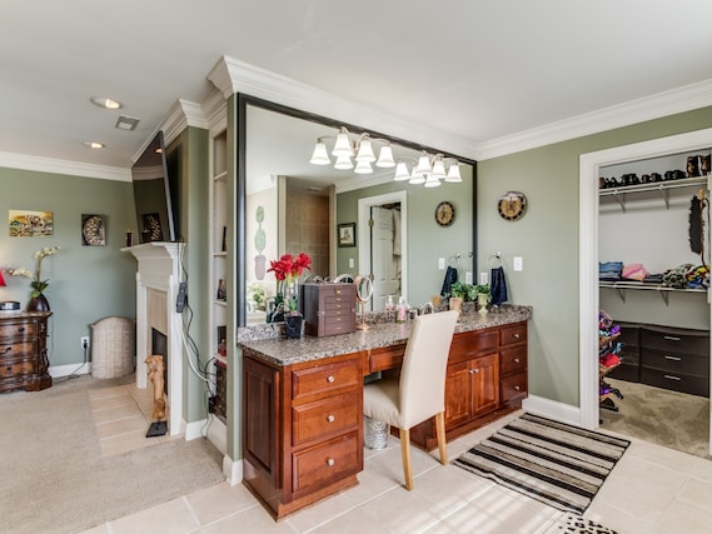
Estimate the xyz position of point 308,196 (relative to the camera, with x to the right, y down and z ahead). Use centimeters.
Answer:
(-33, -48, 272)

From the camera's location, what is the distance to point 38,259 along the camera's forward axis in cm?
431

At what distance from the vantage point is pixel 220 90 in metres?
2.43

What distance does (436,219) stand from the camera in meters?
3.53

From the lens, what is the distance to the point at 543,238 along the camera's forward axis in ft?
10.7

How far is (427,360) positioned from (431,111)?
5.88 ft

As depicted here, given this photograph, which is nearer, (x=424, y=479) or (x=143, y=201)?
(x=424, y=479)

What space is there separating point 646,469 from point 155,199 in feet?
12.6

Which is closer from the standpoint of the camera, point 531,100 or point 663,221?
point 531,100

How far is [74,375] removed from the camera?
14.7 ft

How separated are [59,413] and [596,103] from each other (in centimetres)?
485

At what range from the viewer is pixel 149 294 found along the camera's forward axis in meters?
3.72

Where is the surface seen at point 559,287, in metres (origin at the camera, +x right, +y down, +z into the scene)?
(1.66, 0.16, 3.16)

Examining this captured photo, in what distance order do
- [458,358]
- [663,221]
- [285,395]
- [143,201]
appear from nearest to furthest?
[285,395] < [458,358] < [143,201] < [663,221]

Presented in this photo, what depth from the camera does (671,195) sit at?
395 cm

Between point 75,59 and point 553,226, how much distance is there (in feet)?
11.1

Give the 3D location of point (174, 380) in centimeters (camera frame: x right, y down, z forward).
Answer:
(-134, 84, 293)

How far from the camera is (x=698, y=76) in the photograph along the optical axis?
7.60 feet

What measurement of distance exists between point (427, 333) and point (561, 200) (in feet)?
5.92

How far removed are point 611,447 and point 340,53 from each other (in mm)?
3049

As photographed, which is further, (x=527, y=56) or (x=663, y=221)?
(x=663, y=221)

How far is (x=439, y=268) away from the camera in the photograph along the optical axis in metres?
3.56

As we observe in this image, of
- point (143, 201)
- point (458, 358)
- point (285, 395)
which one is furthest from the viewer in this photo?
point (143, 201)
